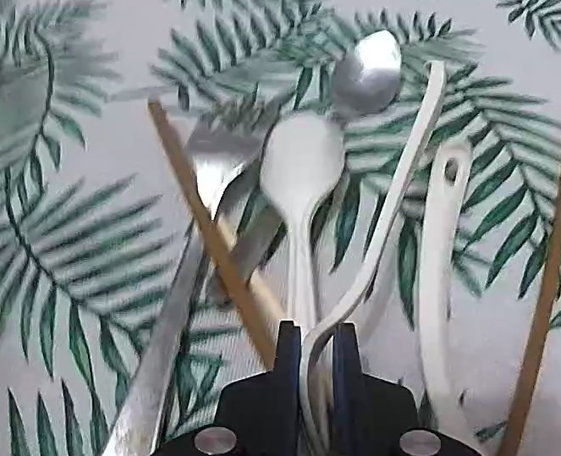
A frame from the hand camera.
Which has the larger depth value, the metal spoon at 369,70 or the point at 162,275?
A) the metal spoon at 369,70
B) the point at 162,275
A
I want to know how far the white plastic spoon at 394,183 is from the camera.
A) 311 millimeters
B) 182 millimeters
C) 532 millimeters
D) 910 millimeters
B
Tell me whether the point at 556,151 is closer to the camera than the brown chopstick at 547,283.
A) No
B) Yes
A
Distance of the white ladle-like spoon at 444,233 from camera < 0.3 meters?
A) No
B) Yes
B
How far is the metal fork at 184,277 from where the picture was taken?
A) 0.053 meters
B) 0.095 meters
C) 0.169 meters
C
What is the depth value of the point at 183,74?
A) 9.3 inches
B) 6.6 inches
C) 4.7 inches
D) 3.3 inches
A
